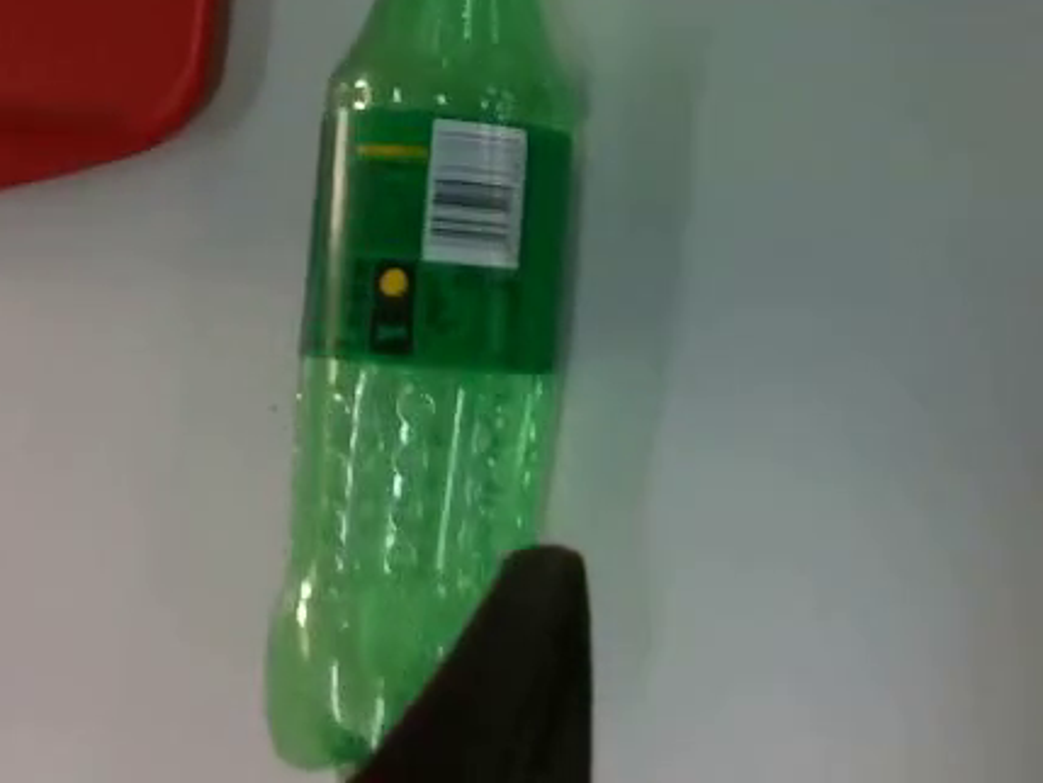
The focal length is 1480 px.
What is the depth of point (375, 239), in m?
0.353
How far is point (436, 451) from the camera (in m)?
0.350
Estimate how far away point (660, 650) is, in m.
0.391
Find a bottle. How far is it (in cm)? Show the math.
Location: (426, 407)
Endpoints: (310, 272), (559, 298)
Span in pixels = √((559 - 310)² + (298 - 272)²) = 250 px
Actual span ≈ 6.1 cm
Depth = focal length × actual span / span in pixels = 1480 × 6.1 / 250 = 36.1 cm
